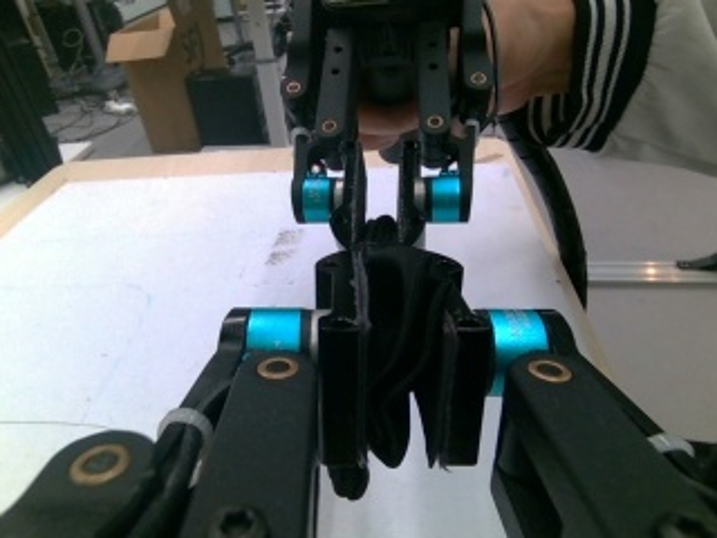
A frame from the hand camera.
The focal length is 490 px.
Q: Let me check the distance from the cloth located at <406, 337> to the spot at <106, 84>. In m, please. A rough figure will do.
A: roughly 3.6m
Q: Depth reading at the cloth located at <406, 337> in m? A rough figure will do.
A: roughly 0.1m
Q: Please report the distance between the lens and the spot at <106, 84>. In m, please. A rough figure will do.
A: roughly 3.1m
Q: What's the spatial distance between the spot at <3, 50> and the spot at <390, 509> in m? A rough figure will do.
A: roughly 1.4m
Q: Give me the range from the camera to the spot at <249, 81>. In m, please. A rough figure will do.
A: roughly 2.0m
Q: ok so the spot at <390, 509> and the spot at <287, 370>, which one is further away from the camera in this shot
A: the spot at <390, 509>
